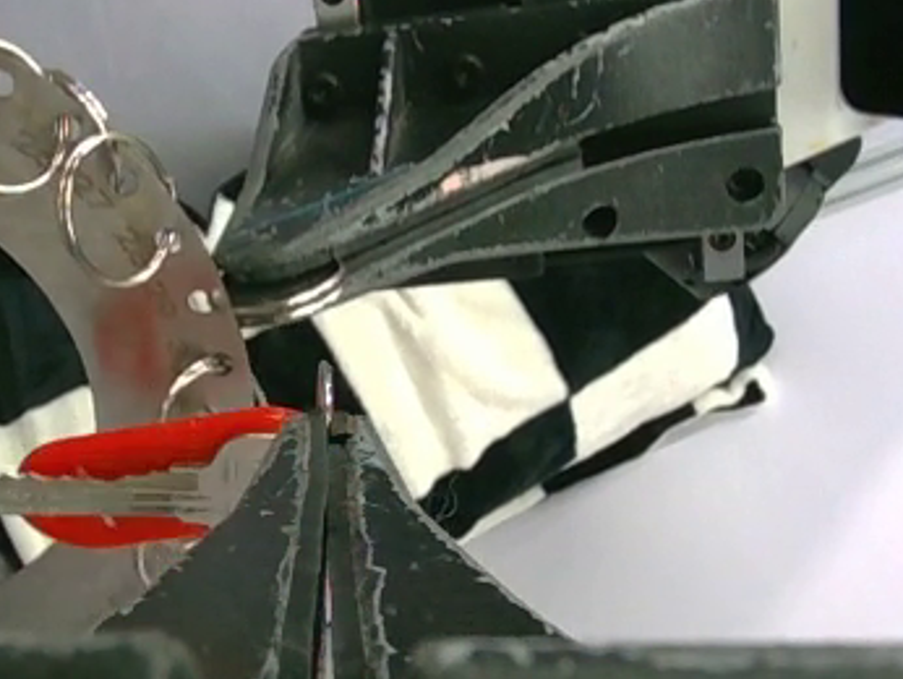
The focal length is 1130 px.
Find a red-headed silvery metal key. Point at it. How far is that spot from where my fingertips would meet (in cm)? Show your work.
Where the fingertips would meet: at (327, 439), depth ~ 15.0 cm
Red-headed silvery metal key: at (118, 489), depth ~ 16.4 cm
Ahead = object depth - fingertip depth = 16.4 - 15.0 = 1.4 cm
Right of the fingertips ~ -3.0 cm
Down from the fingertips ~ 0.9 cm
Distance = sqrt(ahead**2 + right**2 + down**2) = sqrt(1.4**2 + (-3.0)**2 + 0.9**2) = 3.4 cm
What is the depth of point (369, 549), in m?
0.097
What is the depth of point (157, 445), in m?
0.161
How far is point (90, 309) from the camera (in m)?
0.167
